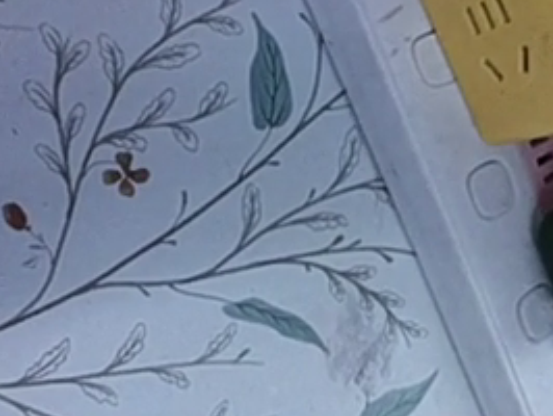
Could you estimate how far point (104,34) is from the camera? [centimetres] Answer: 19.5 centimetres, roughly.
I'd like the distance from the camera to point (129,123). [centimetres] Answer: It's roughly 19.7 centimetres from the lens.
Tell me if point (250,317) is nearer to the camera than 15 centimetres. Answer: no
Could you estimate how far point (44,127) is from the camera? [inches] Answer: Approximately 7.4 inches.
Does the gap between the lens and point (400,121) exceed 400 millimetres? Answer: no
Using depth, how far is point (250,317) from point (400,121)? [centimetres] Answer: approx 7.1 centimetres
